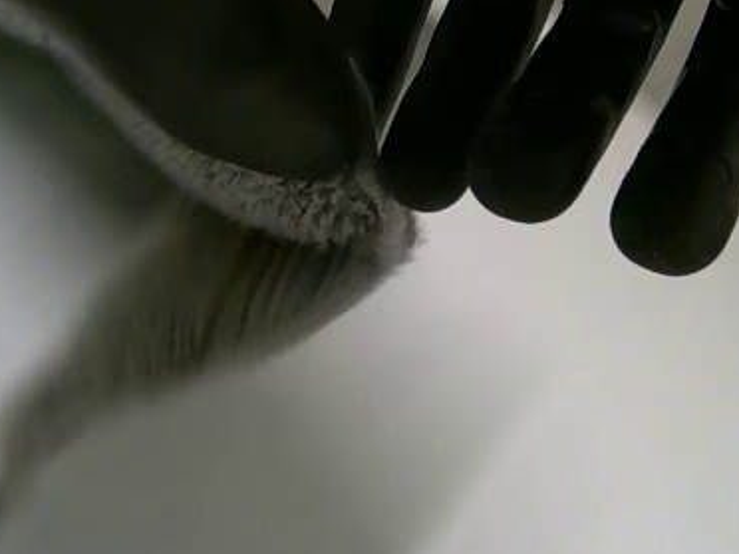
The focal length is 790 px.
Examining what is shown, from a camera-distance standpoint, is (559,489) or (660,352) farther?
(660,352)

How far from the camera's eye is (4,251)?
20.5 centimetres

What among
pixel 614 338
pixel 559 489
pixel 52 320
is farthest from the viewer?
pixel 614 338

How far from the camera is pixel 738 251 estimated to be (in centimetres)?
53.2

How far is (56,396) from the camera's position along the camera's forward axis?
0.19 metres

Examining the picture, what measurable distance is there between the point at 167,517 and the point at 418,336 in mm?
117

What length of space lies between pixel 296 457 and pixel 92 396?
56 mm

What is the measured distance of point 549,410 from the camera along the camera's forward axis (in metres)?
0.29

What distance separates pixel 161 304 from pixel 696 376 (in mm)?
268

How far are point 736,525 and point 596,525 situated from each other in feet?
0.29

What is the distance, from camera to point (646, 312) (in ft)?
1.26

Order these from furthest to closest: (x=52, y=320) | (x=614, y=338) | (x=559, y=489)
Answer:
(x=614, y=338), (x=559, y=489), (x=52, y=320)

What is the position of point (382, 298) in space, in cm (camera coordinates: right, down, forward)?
(0.5, 0.8, 27.9)

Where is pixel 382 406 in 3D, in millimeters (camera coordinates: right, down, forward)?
(4, 41, 247)

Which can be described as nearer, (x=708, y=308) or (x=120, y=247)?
(x=120, y=247)

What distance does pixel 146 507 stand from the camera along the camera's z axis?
185 millimetres

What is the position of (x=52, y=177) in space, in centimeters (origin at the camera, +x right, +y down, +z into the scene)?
(-8.8, -2.8, 22.5)

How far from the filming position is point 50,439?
0.601 ft

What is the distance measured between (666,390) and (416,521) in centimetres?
17.4

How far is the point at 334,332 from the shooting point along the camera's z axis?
25.4 cm

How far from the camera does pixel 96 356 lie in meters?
0.20

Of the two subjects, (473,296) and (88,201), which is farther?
(473,296)

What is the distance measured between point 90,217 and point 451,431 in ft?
0.42
